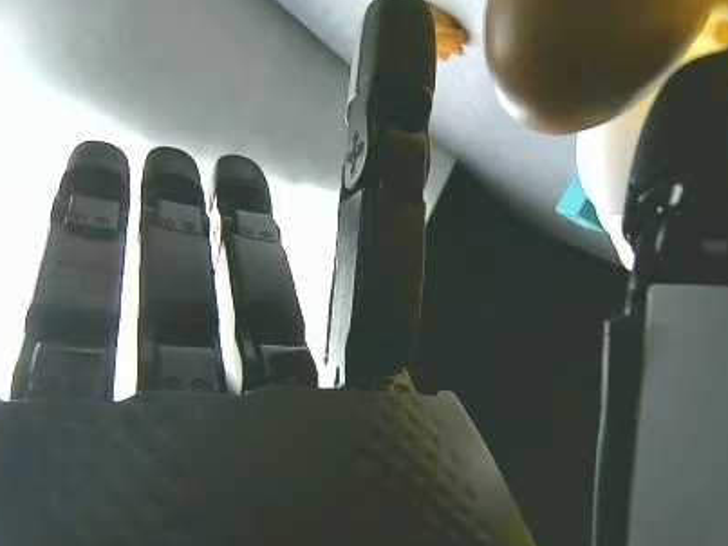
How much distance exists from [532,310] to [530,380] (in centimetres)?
8.9

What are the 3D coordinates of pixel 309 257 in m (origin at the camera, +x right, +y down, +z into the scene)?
(-0.044, -0.011, 0.479)

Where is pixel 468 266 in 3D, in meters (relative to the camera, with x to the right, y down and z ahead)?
(0.121, -0.006, 0.664)

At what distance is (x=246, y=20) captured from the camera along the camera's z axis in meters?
0.35

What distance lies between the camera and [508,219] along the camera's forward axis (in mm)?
688

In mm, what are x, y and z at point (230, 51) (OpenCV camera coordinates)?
(-78, -129, 356)

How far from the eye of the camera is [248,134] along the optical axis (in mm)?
390

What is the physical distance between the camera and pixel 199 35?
0.34 m

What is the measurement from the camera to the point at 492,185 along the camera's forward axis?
1.980ft

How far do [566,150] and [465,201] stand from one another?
256mm

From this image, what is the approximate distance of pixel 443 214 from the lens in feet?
1.99

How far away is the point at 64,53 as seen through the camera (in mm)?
289

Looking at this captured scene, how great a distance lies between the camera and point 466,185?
617 millimetres

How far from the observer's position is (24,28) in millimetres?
273

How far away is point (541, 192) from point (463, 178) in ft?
0.33
